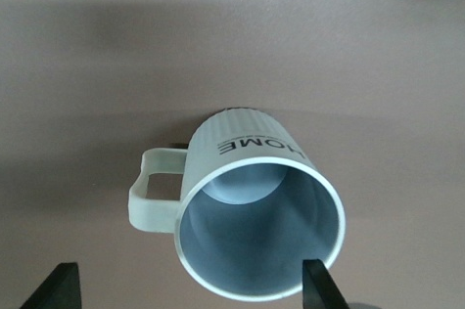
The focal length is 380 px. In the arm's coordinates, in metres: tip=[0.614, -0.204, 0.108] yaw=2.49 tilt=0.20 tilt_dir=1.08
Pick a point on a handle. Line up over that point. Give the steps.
Handle: pixel (149, 214)
Where the gripper would land: (194, 220)
Gap right in the picture ≈ -0.022 m
Gap up in the picture ≈ 0.007 m
Picture right, in the arm's axes = (cos(yaw), sin(yaw)) = (cos(2.49), sin(2.49)) = (-0.795, 0.606)
Picture up, in the arm's axes = (-sin(yaw), cos(yaw)) = (-0.606, -0.795)
Move = gap right × picture right + gap up × picture up = -0.022 × (-0.795, 0.606) + 0.007 × (-0.606, -0.795) = (0.013, -0.019) m
Target = tip + move = (0.614, -0.204) + (0.013, -0.019) = (0.627, -0.223) m
Length of the move = √(0.013² + (-0.019)²) = 0.023 m
Lined up before moving (within 0.02 m)? 0.023 ≥ 0.02, so no
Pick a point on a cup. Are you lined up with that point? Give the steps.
Cup: pixel (257, 210)
Where the gripper would land: (194, 220)
Gap right in the picture ≈ 0.043 m
Gap up in the picture ≈ -0.030 m, ignoring height (the point only appears above the landing spot because of the viewpoint)
Picture right, in the arm's axes = (cos(yaw), sin(yaw)) = (cos(2.49), sin(2.49)) = (-0.795, 0.606)
Picture up, in the arm's axes = (-sin(yaw), cos(yaw)) = (-0.606, -0.795)
Move = gap right × picture right + gap up × picture up = 0.043 × (-0.795, 0.606) + (-0.030) × (-0.606, -0.795) = (-0.016, 0.050) m
Target = tip + move = (0.614, -0.204) + (-0.016, 0.050) = (0.598, -0.154) m
Length of the move = √((-0.016)² + 0.050²) = 0.052 m
Lined up (within 0.02 m)? 0.052 ≥ 0.02, so no
